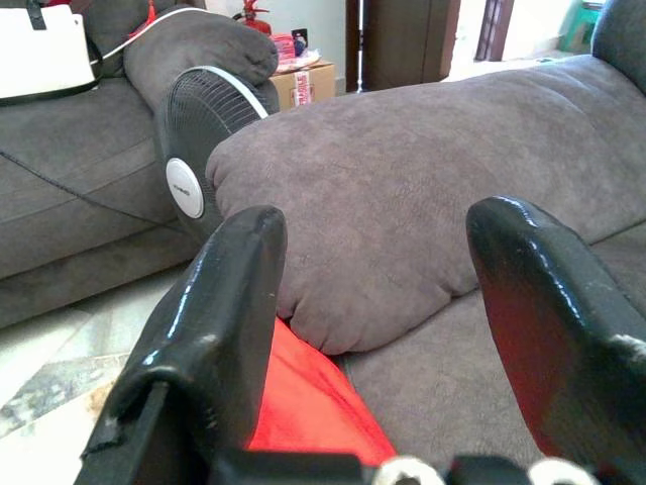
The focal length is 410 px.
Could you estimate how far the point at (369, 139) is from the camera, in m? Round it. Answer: 0.39 m.
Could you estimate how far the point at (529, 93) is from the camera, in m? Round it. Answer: 0.49 m.
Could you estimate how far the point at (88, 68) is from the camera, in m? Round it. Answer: 0.96 m.
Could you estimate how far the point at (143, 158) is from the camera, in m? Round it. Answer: 0.80 m.
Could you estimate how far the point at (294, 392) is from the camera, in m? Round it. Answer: 0.31 m.
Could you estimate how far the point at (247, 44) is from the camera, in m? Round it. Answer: 0.81 m.
